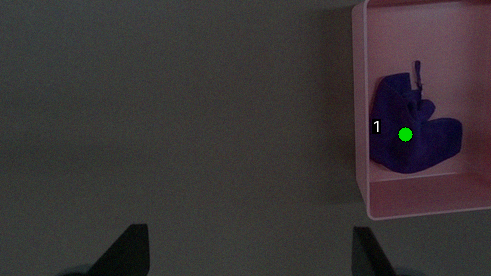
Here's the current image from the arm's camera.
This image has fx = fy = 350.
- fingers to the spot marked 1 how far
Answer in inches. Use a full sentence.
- Measured from the fingertips, the spot marked 1 is 17.5 in away.
